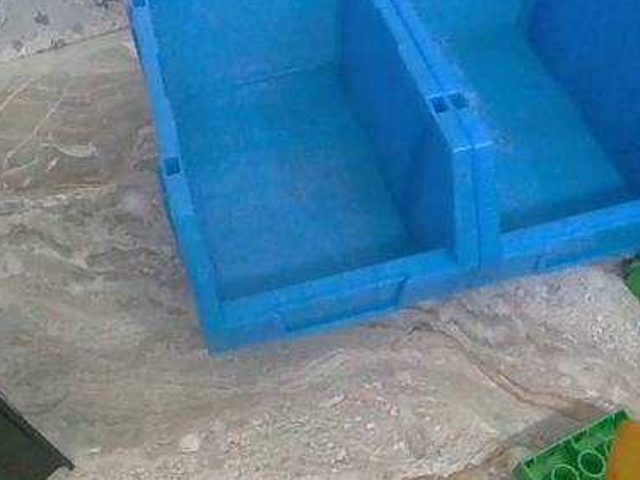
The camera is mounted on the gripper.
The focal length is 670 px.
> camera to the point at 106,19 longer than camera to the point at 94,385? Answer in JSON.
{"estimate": true}
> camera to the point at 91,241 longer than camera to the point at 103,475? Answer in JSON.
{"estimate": true}
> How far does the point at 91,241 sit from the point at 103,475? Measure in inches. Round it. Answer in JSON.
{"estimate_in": 6}
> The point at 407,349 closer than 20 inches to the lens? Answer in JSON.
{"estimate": true}
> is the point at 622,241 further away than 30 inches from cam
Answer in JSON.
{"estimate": false}
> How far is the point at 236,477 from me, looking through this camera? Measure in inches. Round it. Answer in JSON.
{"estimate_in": 14}
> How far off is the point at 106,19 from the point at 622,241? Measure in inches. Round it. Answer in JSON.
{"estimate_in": 17}
